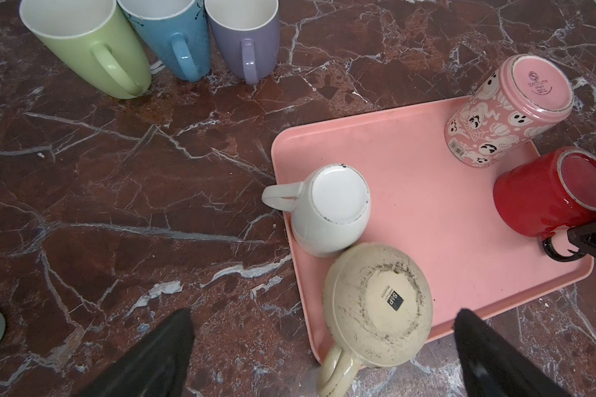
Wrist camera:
(1) Which side would I find the pink tray at (418, 171) on relative to my fingers, left or right?
A: right
B: left
Solution: A
(2) Determine whether the cream mug at (378, 304) is positioned to the right of the gripper in the frame.
A: Yes
B: No
Solution: A
(3) Would the hand remain short of the red mug at (551, 195) following a 10 cm forward move along its axis?
A: No
B: Yes
Solution: B
(4) Is the gripper to the left of the red mug at (551, 195) in the image?
A: No
B: Yes
Solution: B
(5) Give the along-axis distance from the fingertip plane to the pink tray at (418, 171).
A: 7.3 cm
B: 3.9 cm
C: 13.8 cm
D: 26.1 cm
Solution: D
